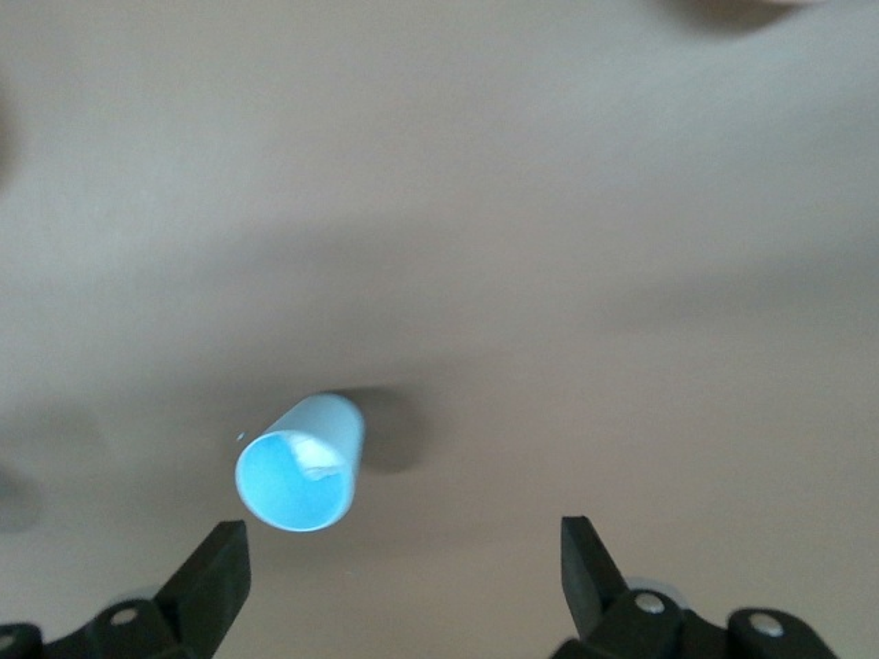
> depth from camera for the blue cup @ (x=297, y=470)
38.0 cm or so.
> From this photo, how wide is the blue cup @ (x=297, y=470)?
9.8 cm or so.
